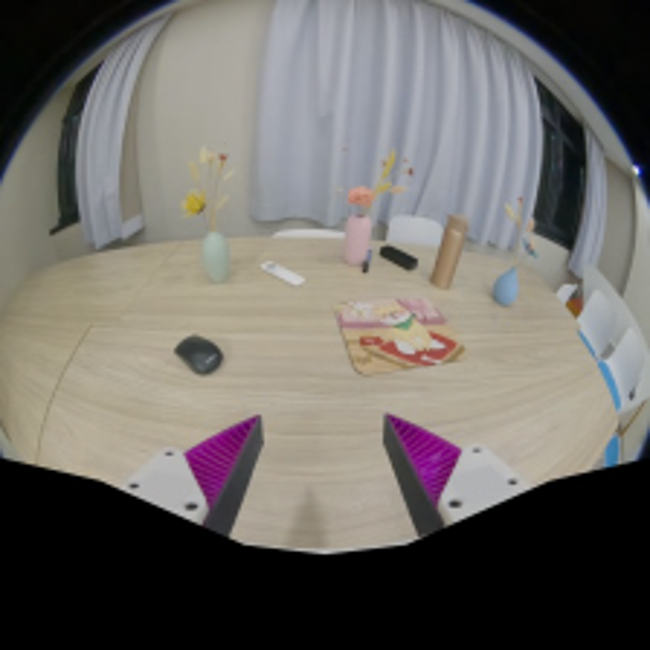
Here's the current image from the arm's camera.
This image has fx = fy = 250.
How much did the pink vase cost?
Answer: Can't tell from the photo.
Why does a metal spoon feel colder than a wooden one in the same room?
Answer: Metal conducts heat away from your hand faster than wood does.
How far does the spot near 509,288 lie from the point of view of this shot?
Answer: I'd say 599mm.
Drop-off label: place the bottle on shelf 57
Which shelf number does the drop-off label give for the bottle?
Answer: Shelf 57.
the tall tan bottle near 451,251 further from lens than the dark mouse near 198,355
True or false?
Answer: true
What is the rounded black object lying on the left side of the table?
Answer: A computer mouse.
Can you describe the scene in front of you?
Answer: A light wooden table holds several small vases with flowers, a tan bottle, a black mouse, a colourful printed item and a few other small objects. Pale curtains hang behind it, and there are white chairs around it. Your two gripper fingers, with purple inner surfaces, are visible near the bottom.
